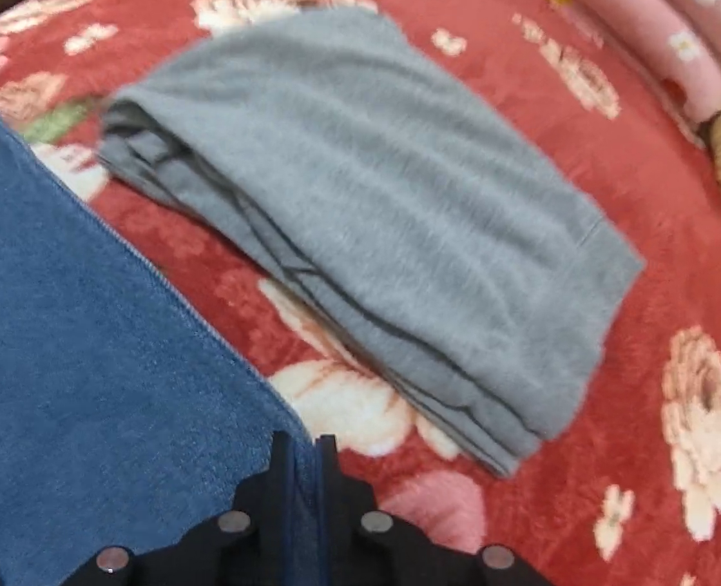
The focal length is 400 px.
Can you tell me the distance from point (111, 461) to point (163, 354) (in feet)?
0.157

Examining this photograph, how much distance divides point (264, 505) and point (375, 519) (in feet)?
0.090

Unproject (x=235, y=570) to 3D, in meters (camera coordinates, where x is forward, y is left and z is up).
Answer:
(0.062, 0.024, -0.055)

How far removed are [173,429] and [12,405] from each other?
7.9 centimetres

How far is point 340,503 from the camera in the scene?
0.083 metres

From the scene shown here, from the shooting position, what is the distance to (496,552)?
0.064 metres

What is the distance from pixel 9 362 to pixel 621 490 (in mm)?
389

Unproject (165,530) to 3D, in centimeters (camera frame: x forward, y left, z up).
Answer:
(11.4, 7.1, -8.8)

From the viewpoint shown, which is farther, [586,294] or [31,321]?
[586,294]

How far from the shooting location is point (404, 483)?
0.615 feet

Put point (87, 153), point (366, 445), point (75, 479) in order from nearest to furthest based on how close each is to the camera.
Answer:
point (75, 479), point (366, 445), point (87, 153)

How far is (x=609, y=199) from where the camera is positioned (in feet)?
1.191

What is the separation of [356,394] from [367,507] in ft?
0.381

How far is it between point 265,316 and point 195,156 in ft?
0.317

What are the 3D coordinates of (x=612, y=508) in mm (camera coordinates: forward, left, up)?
(218, -197, -149)

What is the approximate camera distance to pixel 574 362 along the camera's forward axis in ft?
0.678

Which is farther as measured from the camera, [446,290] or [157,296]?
[446,290]

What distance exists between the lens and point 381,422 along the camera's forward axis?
0.197m

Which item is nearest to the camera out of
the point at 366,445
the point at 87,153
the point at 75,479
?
the point at 75,479

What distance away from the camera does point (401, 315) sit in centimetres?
18.5

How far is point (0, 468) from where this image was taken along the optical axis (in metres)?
0.106

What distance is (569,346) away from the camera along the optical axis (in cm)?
20.8

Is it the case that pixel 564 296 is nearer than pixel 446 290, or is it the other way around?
pixel 446 290
